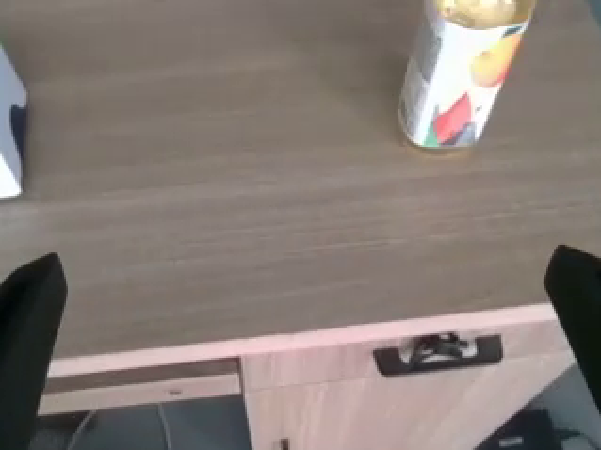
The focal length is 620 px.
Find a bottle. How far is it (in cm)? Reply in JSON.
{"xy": [479, 2], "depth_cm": 37.3}
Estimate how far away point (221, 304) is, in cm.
43.5
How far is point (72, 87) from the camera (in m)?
0.537
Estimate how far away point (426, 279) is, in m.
0.447
